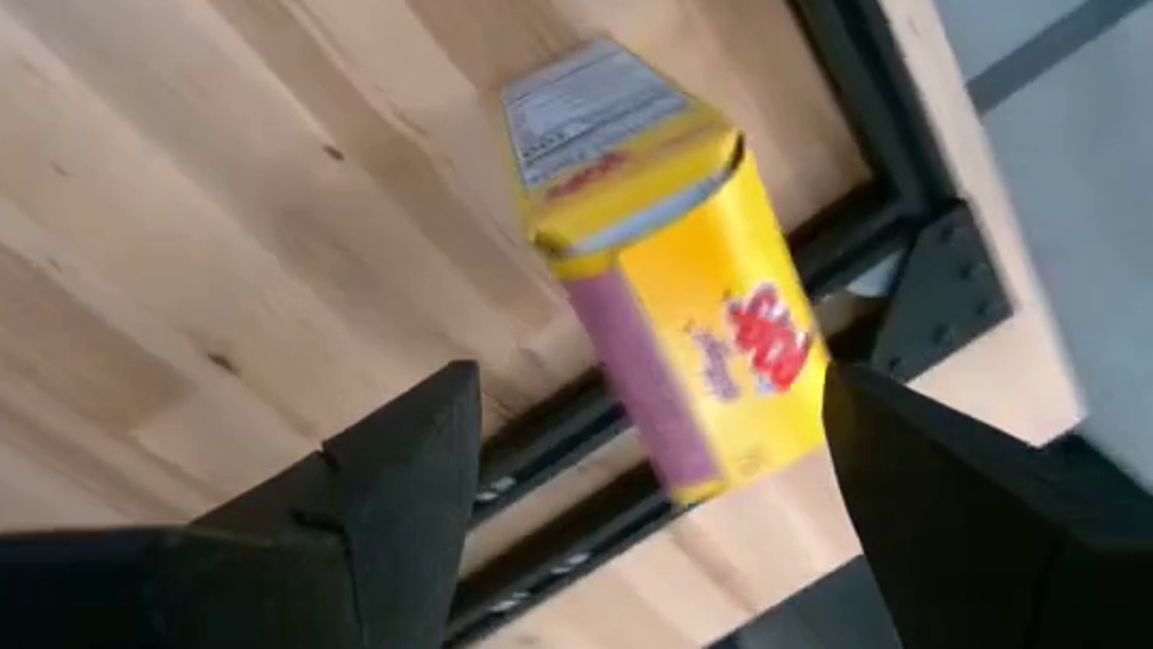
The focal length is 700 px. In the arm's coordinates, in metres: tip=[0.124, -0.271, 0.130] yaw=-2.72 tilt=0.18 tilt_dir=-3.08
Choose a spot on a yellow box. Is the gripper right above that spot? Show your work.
Yellow box: at (650, 219)
Spot straight below the gripper: (647, 350)
Offset right in the picture ≈ 0.000 m
Offset up in the picture ≈ 0.024 m
Picture right, in the arm's axes = (cos(yaw), sin(yaw)) = (cos(-2.72), sin(-2.72)) = (-0.912, -0.409)
Picture up, in the arm's axes = (-sin(yaw), cos(yaw)) = (0.409, -0.912)
Move = offset right · picture right + offset up · picture up = 0.000 · (-0.912, -0.409) + 0.024 · (0.409, -0.912) = (0.010, -0.022) m
New position = tip + move = (0.124, -0.271) + (0.010, -0.022) = (0.134, -0.293) m
Length of the move = √(0.010² + (-0.022)²) = 0.024 m
Lined up (within 0.02 m)? 0.024 ≥ 0.02, so no
